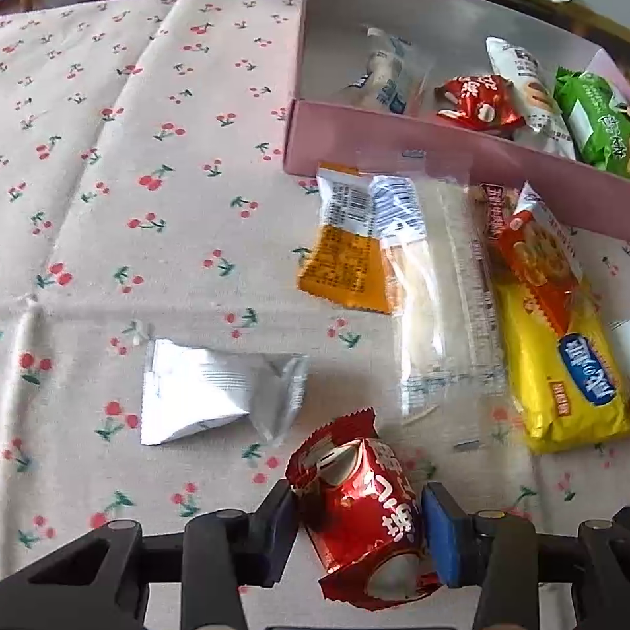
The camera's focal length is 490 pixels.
<question>Would moving the red foil snack packet near (364,512) rightward in the camera view bring it horizontally closer to the silver packet near (218,393)?</question>
<answer>no</answer>
<question>If the image is revealed gradually from the bottom up, which of the silver packet near (218,393) or the red foil snack packet near (364,512) appears first?</question>
<answer>the red foil snack packet</answer>
<question>With x counting up from the image's left edge, would assigning the silver packet near (218,393)'s x to the small orange packet near (350,248) by mistake give an x that is too large or too small?</question>
<answer>too small</answer>
